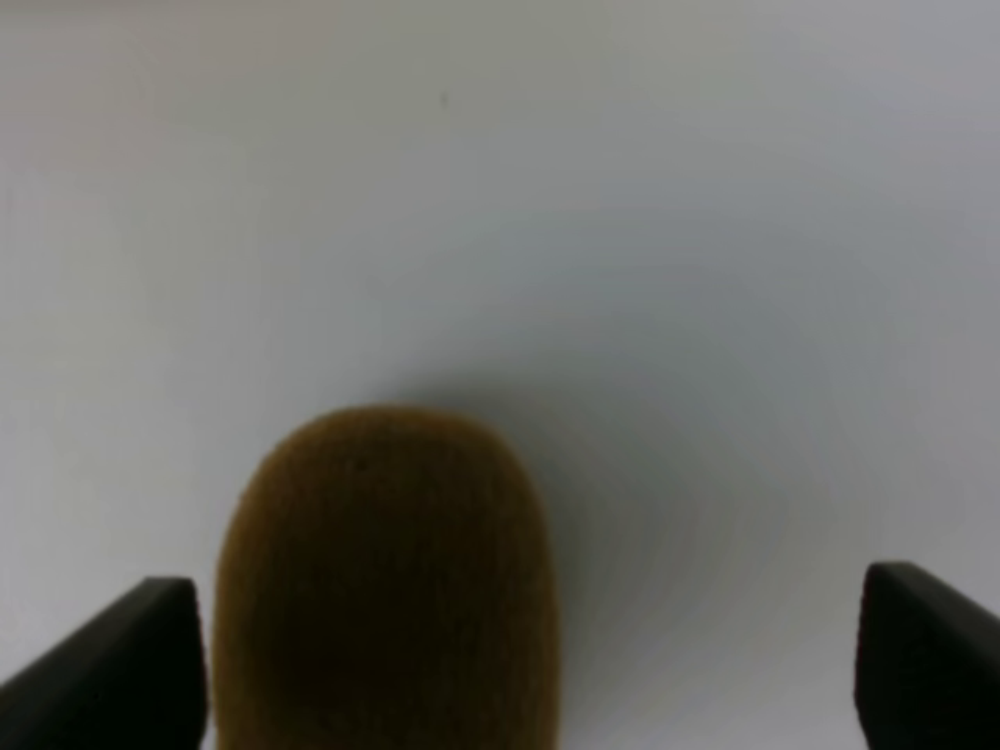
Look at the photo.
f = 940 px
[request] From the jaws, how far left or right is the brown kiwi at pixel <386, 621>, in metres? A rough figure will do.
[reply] left 0.02
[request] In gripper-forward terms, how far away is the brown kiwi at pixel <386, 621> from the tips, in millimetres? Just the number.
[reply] 10
